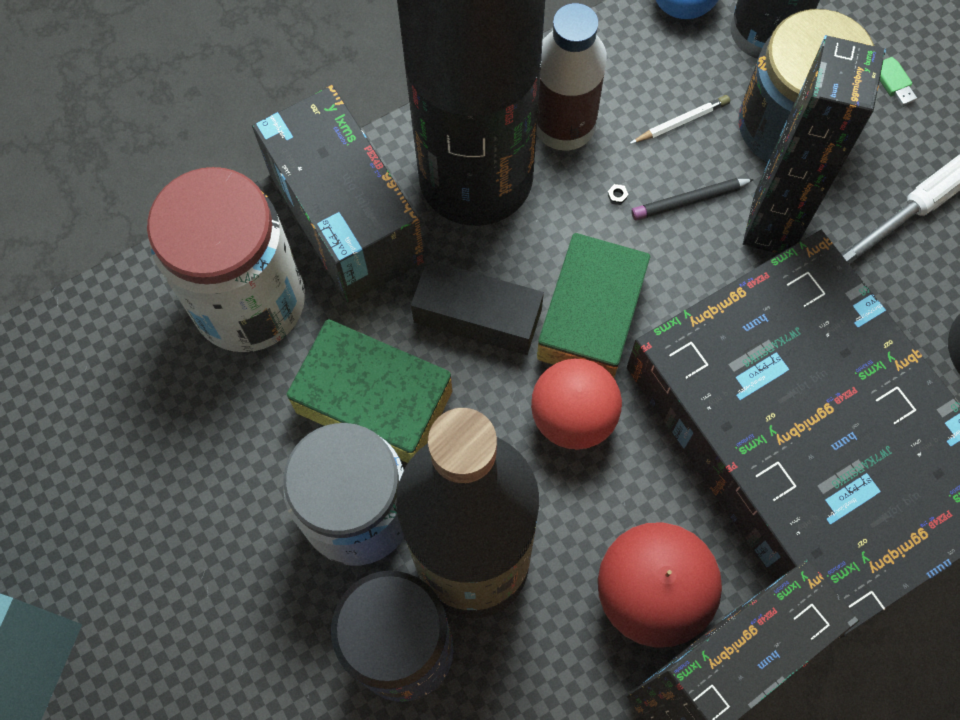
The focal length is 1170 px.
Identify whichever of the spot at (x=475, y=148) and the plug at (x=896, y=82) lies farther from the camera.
The plug at (x=896, y=82)
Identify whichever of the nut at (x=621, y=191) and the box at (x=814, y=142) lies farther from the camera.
The nut
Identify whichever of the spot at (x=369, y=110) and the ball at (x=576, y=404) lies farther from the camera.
The spot at (x=369, y=110)
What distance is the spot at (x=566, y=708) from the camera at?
About 76.0 cm
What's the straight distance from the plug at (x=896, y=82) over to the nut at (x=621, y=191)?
About 23.5 cm
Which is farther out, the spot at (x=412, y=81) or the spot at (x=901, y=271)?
The spot at (x=901, y=271)
